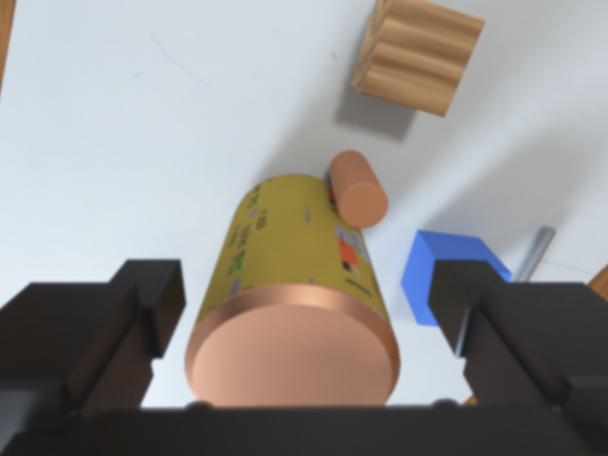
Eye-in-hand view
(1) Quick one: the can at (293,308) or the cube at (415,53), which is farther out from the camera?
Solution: The cube.
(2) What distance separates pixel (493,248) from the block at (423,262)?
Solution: Approx. 2.2 inches.
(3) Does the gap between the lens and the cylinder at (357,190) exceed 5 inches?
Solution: Yep.
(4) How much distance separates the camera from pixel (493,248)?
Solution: Approx. 9.1 inches.
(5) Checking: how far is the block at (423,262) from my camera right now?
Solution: Approx. 8.2 inches.
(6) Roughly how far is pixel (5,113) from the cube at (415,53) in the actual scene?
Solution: Approx. 7.9 inches.
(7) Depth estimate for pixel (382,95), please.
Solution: Approx. 6.0 inches.
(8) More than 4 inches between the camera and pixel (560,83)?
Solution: Yep.
